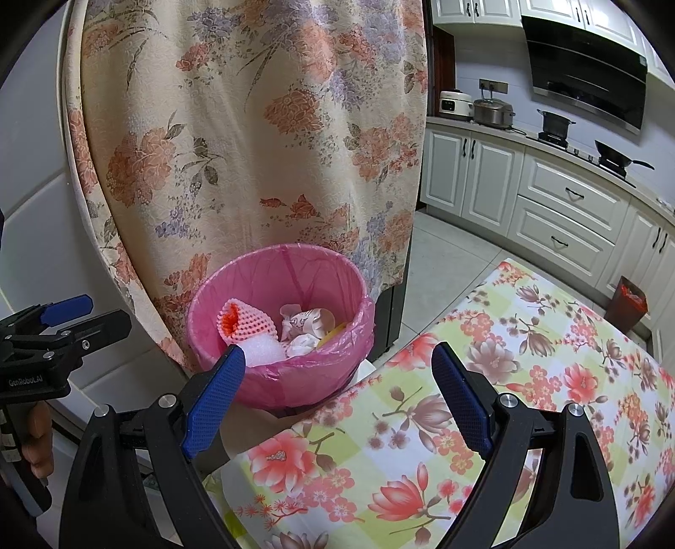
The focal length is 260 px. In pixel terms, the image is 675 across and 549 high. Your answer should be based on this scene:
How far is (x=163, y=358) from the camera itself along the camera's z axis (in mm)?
351

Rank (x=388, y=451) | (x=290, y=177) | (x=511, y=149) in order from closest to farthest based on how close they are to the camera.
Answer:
1. (x=388, y=451)
2. (x=290, y=177)
3. (x=511, y=149)

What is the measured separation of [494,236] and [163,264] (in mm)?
1852

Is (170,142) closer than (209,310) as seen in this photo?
Yes

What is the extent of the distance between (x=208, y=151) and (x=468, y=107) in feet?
6.088

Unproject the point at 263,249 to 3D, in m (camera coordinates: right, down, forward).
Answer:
(-0.120, -0.047, 0.400)

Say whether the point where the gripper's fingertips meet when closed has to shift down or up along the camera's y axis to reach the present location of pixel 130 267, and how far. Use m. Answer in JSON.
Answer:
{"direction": "up", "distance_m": 0.052}

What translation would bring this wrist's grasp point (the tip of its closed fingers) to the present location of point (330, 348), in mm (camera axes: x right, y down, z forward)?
(-9, 29, 110)

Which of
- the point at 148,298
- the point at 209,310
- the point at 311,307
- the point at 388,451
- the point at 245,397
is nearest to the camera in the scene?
the point at 388,451

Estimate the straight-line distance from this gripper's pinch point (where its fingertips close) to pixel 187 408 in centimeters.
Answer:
8.1

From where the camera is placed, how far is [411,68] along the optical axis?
408 mm

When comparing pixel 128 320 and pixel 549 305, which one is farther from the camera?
pixel 549 305

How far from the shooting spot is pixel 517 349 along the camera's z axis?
0.984ft

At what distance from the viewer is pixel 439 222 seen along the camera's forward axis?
187.0 centimetres

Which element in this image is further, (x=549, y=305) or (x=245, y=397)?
(x=549, y=305)

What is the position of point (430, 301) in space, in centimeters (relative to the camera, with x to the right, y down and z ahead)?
(45.6, 11.2, 123.8)

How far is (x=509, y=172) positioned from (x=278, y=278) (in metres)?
1.557

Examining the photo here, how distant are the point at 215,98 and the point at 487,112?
173.6 centimetres

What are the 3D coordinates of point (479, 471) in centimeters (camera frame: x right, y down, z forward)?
(14.6, 20.1, 18.5)

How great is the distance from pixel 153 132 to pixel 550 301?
0.658 m

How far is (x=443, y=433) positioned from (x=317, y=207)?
0.363 meters

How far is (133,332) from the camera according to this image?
0.300 m

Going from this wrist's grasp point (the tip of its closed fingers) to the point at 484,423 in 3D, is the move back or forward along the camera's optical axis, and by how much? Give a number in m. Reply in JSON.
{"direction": "back", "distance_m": 0.067}

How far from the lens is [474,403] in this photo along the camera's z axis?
0.233ft

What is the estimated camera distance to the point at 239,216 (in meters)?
0.372

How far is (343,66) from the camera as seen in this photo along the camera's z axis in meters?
0.327

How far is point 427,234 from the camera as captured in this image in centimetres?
174.7
